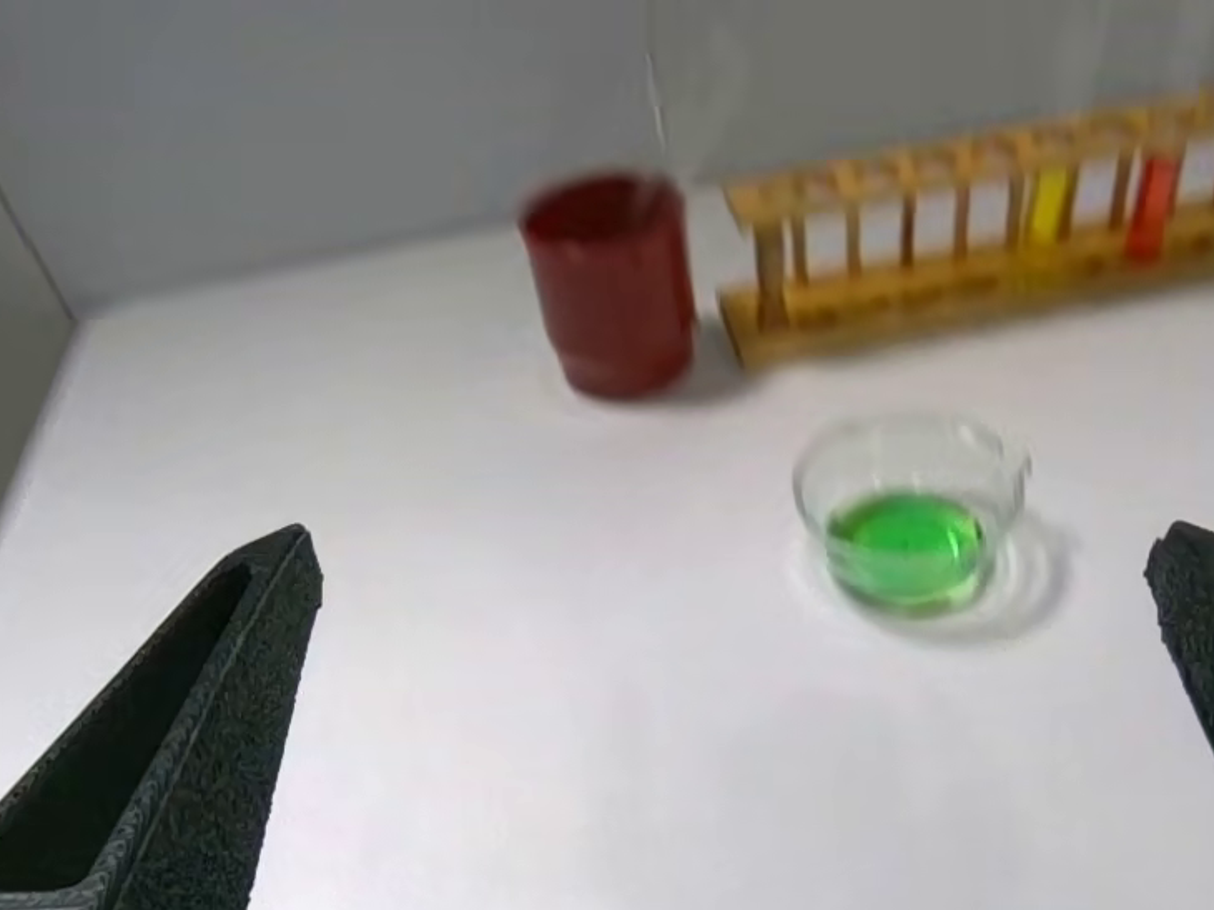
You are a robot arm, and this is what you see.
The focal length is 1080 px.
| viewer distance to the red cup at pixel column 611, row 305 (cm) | 50.4 |
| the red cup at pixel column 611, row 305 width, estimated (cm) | 7.1 |
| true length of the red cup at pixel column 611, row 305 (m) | 0.112 |
